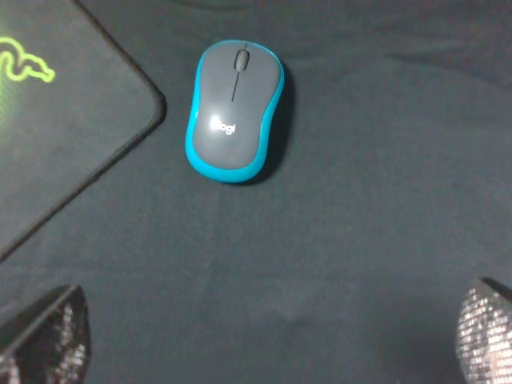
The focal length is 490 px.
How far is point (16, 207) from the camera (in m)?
0.337
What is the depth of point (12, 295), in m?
0.335
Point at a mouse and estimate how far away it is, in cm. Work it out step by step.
Pixel: (234, 110)
Endpoints: (214, 179), (249, 41)
Size in pixels = √((249 − 214)² + (179 − 41)²) = 142 px
Real size ≈ 9.7 cm
Distance = focal length × real size / size in pixels = 490 × 9.7 / 142 = 33.5 cm
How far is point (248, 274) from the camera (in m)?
0.337
